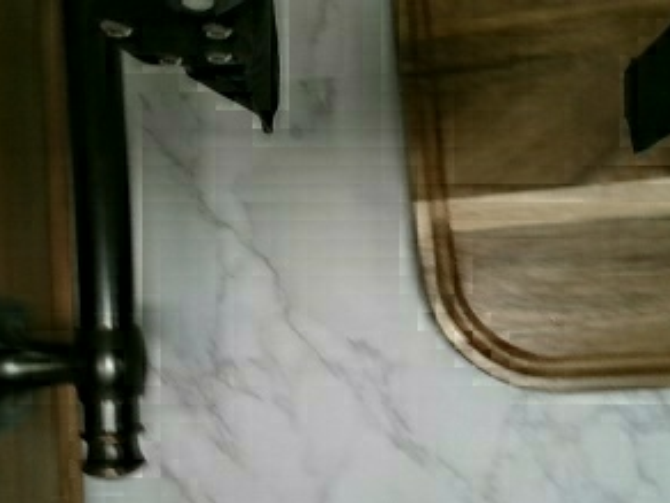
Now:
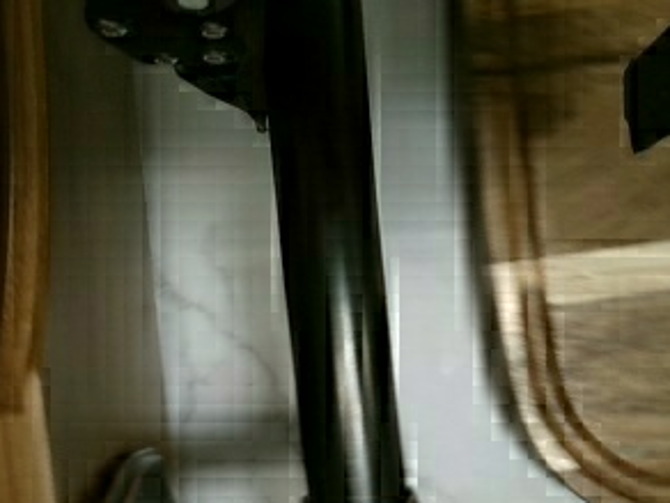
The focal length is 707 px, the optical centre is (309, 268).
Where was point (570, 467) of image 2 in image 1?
[461, 339]
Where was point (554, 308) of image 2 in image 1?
[455, 234]
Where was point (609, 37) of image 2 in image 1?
[496, 52]
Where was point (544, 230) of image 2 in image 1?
[450, 180]
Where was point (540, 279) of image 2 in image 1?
[446, 213]
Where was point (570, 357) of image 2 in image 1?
[465, 267]
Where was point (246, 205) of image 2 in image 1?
[255, 165]
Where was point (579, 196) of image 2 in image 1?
[474, 159]
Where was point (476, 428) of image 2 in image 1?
[405, 320]
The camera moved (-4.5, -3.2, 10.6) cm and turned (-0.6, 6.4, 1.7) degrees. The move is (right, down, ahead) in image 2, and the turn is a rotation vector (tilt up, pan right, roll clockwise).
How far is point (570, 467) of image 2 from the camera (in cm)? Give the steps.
Match in image 1: (461, 339)
Lens distortion: small
With the camera's turn undone = (461, 339) rotated by (0.6, -6.4, -1.7) degrees = (382, 327)
Parallax in x = 382 - 570 = -188 px
Pixels from centre = 382 - 309 = 73 px
Depth = (focal length * move right - pixels from centre * move ahead) / parallax = (707 * (-4.5) - 73 * 10.6) / (-188) = (-3181.5 - 773.8) / (-188) = -3955.3 / (-188) = 21.0 cm
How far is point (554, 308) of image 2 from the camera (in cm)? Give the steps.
Match in image 1: (455, 234)
Lens distortion: small
With the camera's turn undone = (455, 234) rotated by (0.6, -6.4, -1.7) degrees = (373, 224)
Parallax in x = 373 - 554 = -181 px
Pixels from centre = 373 - 309 = 64 px
Depth = (focal length * move right - pixels from centre * move ahead) / parallax = (707 * (-4.5) - 64 * 10.6) / (-181) = (-3181.5 - 678.4) / (-181) = -3859.9 / (-181) = 21.3 cm
